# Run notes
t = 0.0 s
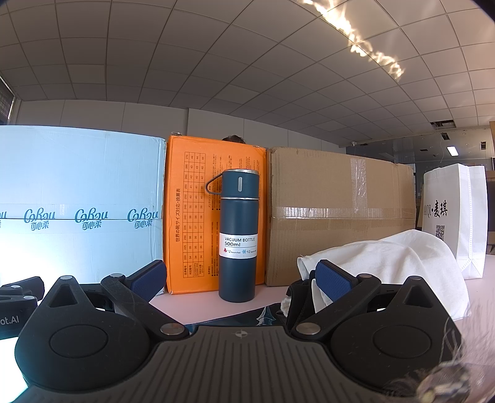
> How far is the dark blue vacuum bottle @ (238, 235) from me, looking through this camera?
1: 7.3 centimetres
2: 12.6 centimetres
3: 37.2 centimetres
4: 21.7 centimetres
3
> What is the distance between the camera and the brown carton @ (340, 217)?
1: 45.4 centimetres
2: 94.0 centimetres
1
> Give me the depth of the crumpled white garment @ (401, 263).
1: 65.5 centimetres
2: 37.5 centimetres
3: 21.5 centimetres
3
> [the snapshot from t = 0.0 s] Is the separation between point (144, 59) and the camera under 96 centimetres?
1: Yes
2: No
2
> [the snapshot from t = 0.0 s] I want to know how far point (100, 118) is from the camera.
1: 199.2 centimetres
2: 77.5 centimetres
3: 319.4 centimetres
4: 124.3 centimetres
3
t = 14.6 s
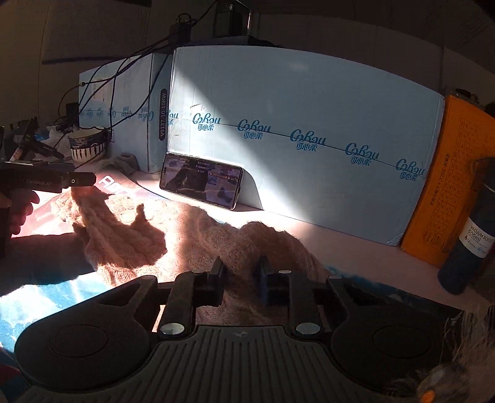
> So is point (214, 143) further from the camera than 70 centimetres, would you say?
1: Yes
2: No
2
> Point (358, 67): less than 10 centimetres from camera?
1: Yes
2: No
2
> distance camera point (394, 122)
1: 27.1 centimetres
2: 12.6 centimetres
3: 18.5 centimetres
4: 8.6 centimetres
1
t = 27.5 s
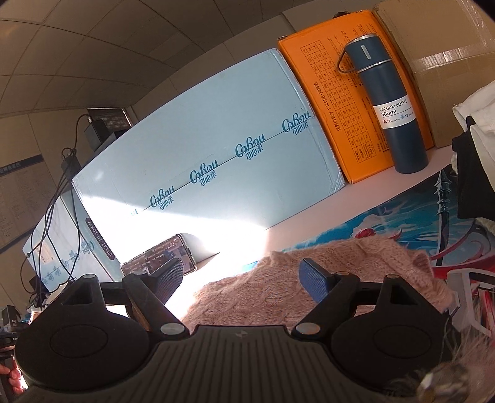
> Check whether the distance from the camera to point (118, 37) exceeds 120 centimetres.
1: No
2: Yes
2
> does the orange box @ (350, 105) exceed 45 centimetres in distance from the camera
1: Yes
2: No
2
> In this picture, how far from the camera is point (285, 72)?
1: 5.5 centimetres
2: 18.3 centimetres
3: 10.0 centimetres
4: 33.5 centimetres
4
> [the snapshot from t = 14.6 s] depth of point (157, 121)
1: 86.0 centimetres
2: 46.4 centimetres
2
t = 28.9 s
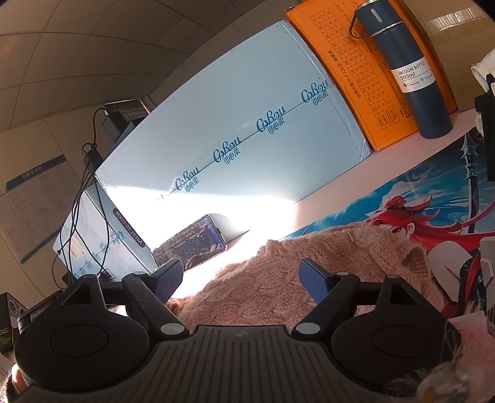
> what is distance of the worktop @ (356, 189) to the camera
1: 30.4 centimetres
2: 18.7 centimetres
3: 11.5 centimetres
1
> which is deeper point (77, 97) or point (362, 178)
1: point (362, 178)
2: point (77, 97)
2
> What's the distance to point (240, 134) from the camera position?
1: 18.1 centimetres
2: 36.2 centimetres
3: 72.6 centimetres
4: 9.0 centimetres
2
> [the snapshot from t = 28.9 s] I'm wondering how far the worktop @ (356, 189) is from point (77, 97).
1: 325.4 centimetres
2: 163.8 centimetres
1
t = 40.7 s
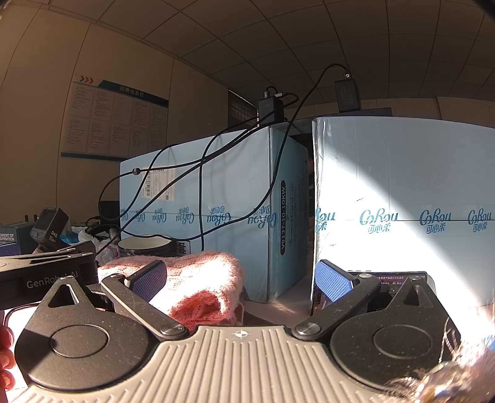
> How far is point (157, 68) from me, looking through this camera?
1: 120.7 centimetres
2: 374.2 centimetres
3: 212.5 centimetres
3
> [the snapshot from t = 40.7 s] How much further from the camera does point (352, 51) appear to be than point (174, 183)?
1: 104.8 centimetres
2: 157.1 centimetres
2
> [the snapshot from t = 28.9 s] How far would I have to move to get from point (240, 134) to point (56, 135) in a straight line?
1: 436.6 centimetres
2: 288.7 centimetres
2
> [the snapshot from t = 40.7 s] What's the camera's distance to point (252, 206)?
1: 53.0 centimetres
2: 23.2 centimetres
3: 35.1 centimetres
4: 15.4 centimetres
3
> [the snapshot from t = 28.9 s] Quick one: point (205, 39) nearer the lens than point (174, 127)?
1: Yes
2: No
2
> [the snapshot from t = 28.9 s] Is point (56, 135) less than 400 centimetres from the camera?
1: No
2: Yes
2
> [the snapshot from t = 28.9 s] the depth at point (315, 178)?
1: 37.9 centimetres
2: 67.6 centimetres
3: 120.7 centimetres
1
